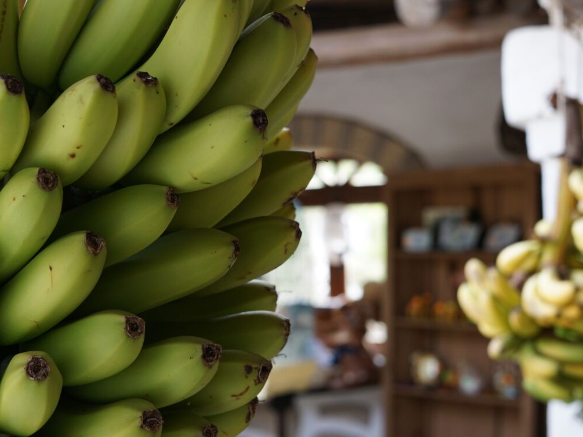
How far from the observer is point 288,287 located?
20.4 ft

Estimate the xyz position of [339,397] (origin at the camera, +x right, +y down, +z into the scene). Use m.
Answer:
(0.23, 0.87, 4.01)

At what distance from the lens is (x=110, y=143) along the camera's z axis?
484 mm

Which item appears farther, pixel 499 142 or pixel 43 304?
pixel 499 142

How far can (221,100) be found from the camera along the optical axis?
1.79ft

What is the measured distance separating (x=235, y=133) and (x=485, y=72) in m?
3.32

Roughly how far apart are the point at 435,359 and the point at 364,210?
620 cm

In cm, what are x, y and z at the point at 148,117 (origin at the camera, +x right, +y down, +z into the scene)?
(-8, -6, 48)

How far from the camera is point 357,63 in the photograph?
283 cm

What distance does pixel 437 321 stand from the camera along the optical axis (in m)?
3.71

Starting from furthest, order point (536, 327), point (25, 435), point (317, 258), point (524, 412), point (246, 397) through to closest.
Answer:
point (317, 258) → point (524, 412) → point (536, 327) → point (246, 397) → point (25, 435)

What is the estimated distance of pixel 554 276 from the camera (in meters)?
1.52

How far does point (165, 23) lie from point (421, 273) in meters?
3.48

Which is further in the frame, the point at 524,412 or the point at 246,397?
the point at 524,412

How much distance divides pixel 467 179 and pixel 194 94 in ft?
10.5

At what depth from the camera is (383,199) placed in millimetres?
4033

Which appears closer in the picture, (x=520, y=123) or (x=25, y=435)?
(x=25, y=435)

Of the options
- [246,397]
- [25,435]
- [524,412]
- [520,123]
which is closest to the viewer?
[25,435]

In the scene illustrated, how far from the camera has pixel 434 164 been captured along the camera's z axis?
12.6 ft

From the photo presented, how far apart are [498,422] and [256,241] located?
3.31m

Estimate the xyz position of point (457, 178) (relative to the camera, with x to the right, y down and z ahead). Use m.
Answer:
(0.72, -0.17, 3.62)

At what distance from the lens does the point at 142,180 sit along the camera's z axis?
0.52 metres

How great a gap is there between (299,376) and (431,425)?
0.64m
